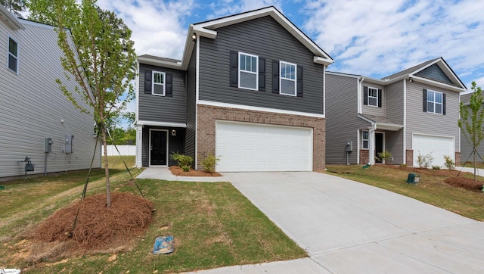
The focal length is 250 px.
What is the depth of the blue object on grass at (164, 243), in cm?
390.0
